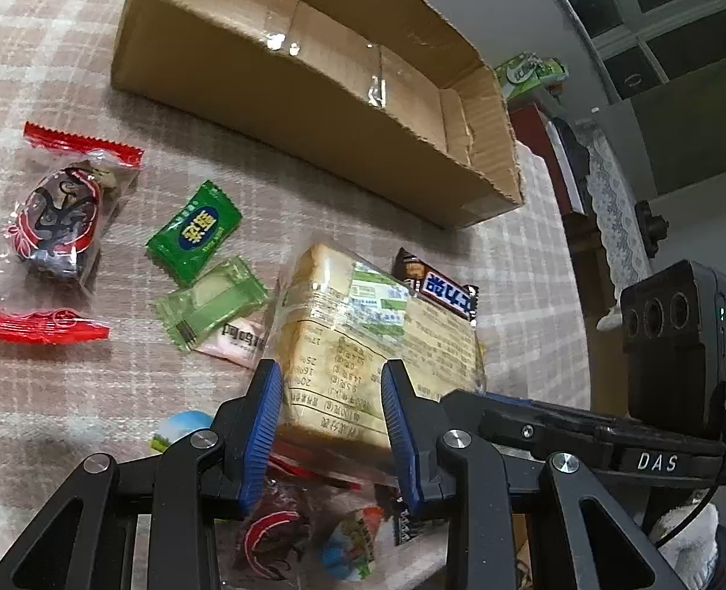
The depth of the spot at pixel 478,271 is 0.285 m.
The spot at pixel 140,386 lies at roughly 0.116 m from the camera.
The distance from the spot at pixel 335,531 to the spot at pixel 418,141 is 0.184 m.
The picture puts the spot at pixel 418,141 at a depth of 0.160 m.
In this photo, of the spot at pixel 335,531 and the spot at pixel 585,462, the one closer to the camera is the spot at pixel 585,462.
